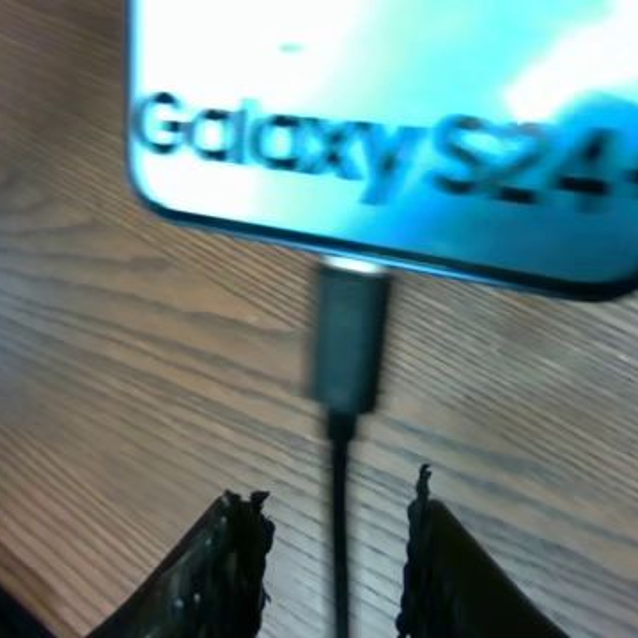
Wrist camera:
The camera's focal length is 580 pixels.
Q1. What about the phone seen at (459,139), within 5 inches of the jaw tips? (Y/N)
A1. Y

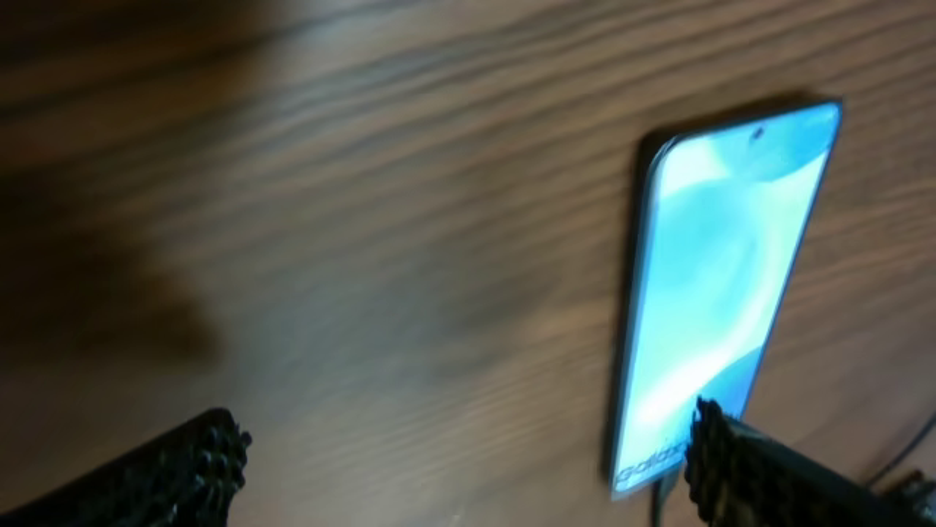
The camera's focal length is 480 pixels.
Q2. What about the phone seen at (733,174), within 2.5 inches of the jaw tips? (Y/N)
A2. N

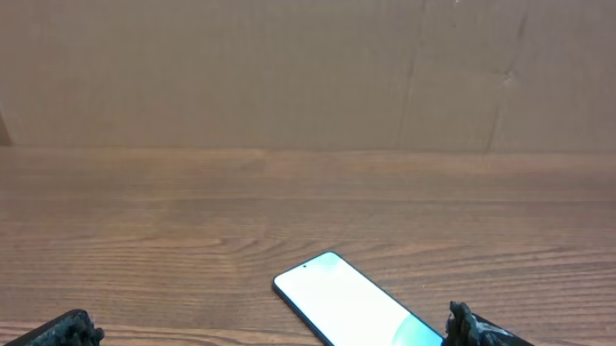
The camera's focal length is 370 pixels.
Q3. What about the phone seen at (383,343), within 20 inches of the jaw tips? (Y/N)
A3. Y

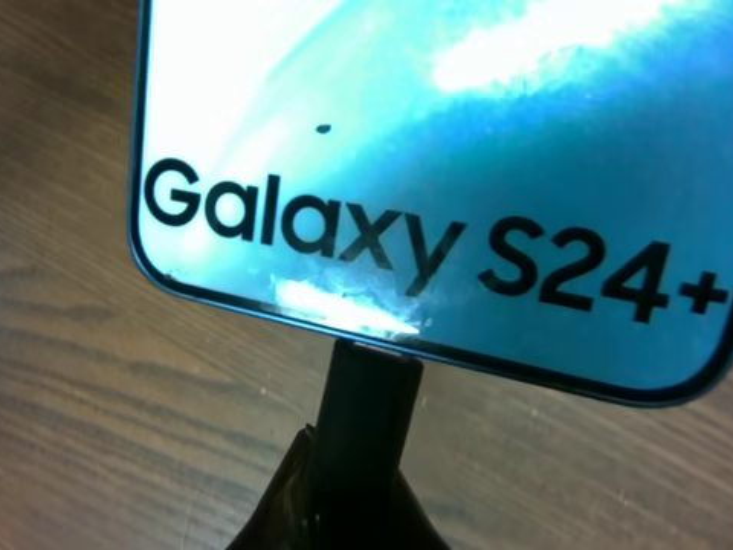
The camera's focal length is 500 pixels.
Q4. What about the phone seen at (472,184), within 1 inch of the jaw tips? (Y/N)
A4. N

